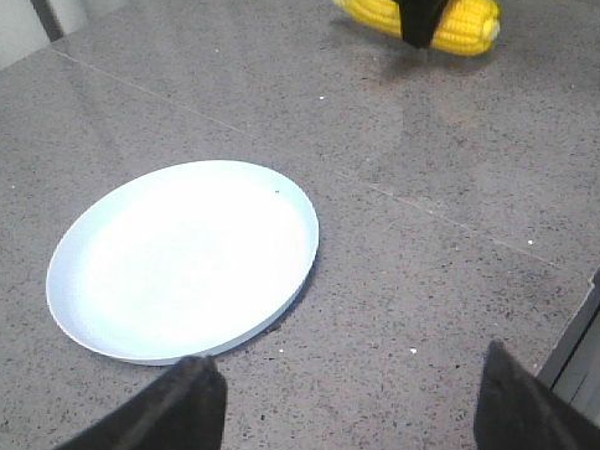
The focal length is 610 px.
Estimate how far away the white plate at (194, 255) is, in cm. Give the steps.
Actual size ≈ 18.1 cm
Edge pixels: (46, 291), (318, 233)
Size in the image = √((318 − 46)² + (291 − 233)²) = 278 px
Depth = focal length × actual size / size in the image = 610 × 18.1 / 278 = 39.7 cm
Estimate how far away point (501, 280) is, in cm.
39.4
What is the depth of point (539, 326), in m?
0.367
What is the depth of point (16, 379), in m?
0.380
